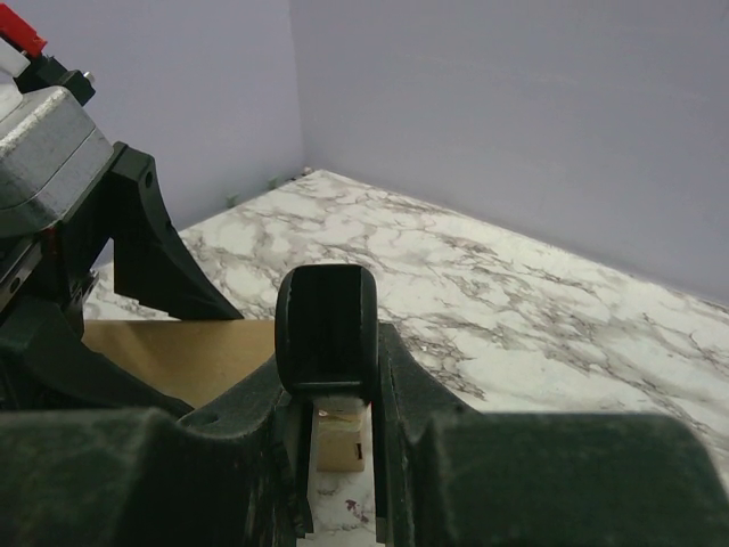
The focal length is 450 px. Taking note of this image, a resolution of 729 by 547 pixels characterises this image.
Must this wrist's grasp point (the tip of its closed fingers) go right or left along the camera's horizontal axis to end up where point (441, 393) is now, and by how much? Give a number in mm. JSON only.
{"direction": "right", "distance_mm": 20}

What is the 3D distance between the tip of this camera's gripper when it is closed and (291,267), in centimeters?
51.0

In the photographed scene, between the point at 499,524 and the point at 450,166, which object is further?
the point at 450,166

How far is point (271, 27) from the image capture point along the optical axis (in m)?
0.795

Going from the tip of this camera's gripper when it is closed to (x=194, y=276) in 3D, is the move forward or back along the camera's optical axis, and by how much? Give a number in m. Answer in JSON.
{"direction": "forward", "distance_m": 0.098}

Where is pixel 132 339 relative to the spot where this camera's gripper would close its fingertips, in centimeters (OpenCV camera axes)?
(-13.3, 1.7, 11.2)

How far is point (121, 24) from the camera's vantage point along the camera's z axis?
24.09 inches

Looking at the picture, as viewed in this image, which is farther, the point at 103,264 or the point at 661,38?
the point at 103,264

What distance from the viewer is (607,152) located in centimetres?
58.7

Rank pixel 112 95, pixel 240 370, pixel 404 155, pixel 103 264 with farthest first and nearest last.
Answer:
pixel 404 155
pixel 103 264
pixel 112 95
pixel 240 370

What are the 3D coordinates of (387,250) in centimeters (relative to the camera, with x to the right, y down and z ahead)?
(3.0, -4.0, 67.9)

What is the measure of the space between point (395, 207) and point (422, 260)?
0.169 m

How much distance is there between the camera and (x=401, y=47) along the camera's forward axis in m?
0.707

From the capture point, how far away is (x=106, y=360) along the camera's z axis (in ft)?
0.608

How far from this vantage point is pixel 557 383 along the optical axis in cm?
46.8

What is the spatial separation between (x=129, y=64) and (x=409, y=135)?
0.444m

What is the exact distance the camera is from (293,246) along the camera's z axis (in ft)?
2.266

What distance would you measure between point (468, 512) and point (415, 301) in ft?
1.802

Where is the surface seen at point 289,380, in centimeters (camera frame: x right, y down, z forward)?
(-1.5, 2.0, 8.8)

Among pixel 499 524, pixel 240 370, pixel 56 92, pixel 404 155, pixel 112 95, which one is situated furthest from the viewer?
pixel 404 155

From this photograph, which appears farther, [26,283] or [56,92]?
[26,283]

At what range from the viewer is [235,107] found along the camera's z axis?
0.798 meters

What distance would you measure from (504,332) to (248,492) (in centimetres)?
50.4

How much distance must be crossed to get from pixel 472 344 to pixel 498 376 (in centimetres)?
5.3

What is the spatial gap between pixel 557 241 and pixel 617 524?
0.722 meters

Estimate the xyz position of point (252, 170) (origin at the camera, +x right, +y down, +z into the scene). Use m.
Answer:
(-0.227, -0.209, 0.876)

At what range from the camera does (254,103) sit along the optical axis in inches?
32.52
